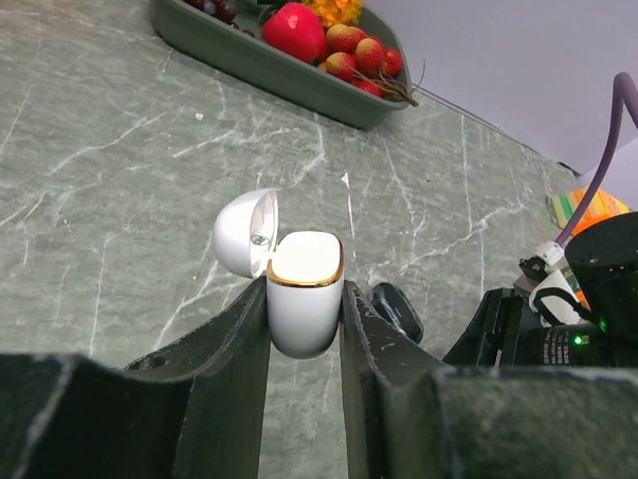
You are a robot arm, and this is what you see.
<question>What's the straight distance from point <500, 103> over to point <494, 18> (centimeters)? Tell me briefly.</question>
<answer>approx 17.2 cm</answer>
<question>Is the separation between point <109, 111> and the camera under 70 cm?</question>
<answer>Yes.</answer>
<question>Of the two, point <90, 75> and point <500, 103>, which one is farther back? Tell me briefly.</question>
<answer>Probably point <500, 103>.</answer>
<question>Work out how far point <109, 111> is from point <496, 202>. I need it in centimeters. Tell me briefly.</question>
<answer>54.3 cm</answer>
